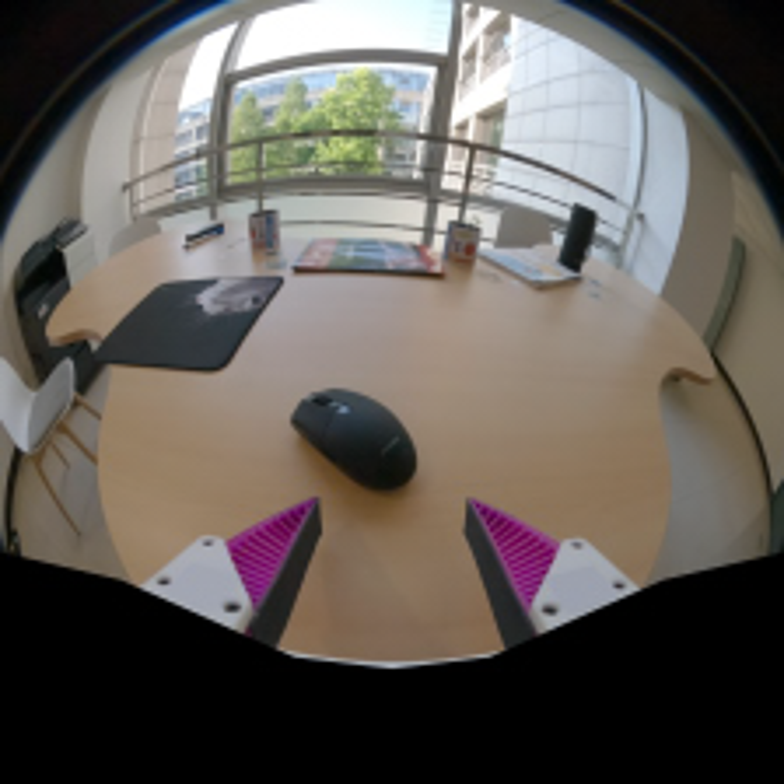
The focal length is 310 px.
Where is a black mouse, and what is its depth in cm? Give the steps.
Pixel: (355, 432)
Edge pixels: (337, 461), (382, 407)
Apparent size = √((382 - 337)² + (461 - 407)²) = 70 px
Real size ≈ 5.2 cm
Distance = focal length × real size / apparent size = 310 × 5.2 / 70 = 23.0 cm
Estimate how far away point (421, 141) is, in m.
1.380
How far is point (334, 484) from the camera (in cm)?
22.3
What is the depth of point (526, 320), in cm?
44.7
